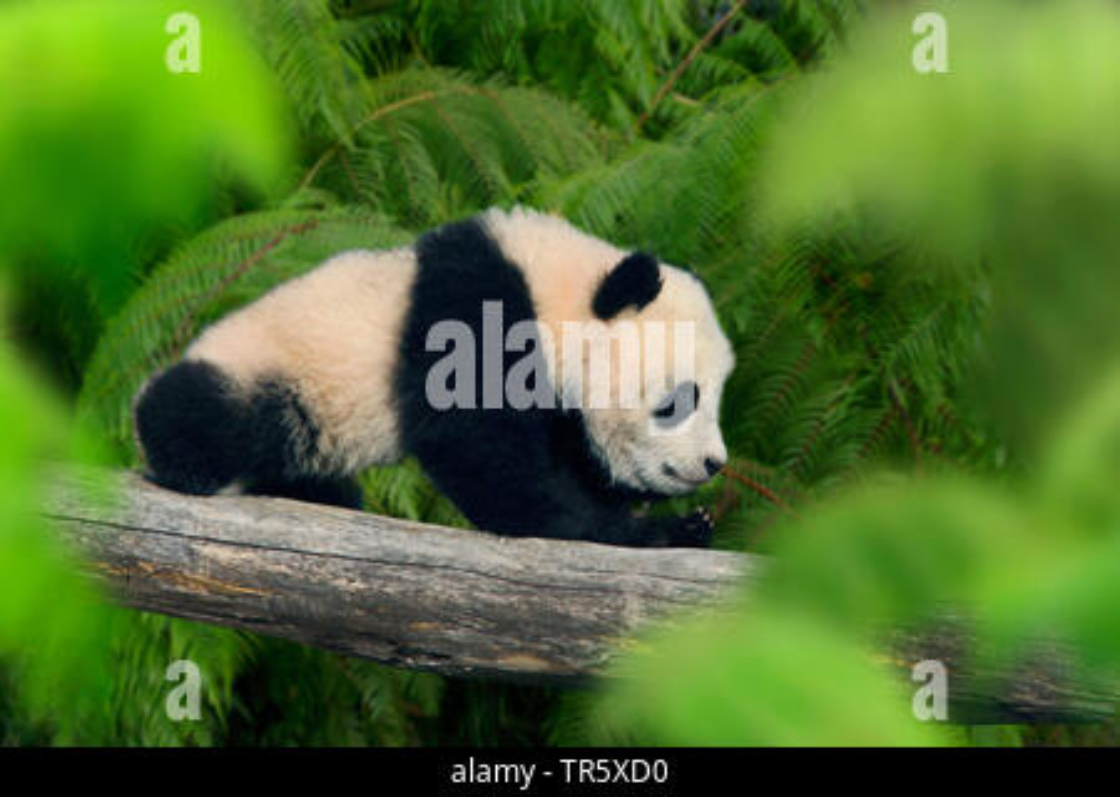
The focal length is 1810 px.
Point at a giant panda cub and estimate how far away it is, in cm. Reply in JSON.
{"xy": [464, 419], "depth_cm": 224.5}
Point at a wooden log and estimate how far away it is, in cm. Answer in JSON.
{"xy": [456, 589], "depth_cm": 214.4}
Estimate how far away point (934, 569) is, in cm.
151.3
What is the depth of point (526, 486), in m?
2.248
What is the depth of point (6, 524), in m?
1.429
